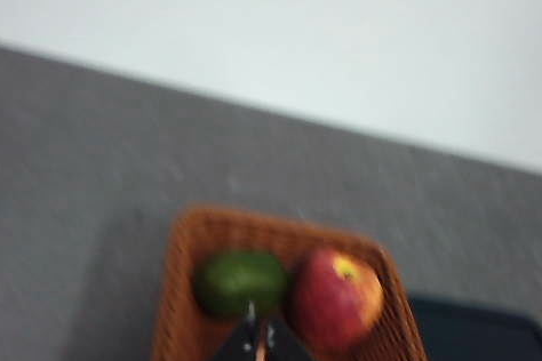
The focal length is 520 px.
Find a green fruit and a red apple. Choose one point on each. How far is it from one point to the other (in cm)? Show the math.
Green fruit: at (233, 280), depth ≈ 39.4 cm
Red apple: at (335, 309), depth ≈ 39.0 cm
Gap in the image plane ≈ 7.9 cm
Depth gap = 39.4 − 39.0 = 0.4 cm
Distance = √(gap in the image plane² + depth gap²) = √(7.9² + 0.4²) = 7.9 cm
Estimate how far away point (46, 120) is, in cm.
58.4
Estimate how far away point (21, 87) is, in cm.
62.0
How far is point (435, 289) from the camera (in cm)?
54.6
